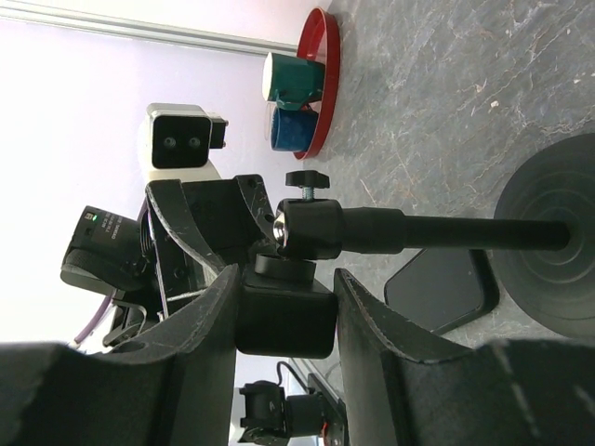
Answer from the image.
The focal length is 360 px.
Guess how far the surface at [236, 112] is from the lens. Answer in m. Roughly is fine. 0.89 meters.
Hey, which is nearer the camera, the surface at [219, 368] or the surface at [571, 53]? The surface at [219, 368].
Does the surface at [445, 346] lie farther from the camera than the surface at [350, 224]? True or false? False.
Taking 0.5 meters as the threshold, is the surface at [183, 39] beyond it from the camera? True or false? True.
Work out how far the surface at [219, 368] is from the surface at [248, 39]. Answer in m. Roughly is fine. 0.95 meters.
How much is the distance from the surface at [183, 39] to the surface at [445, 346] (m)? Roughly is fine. 0.96 meters.
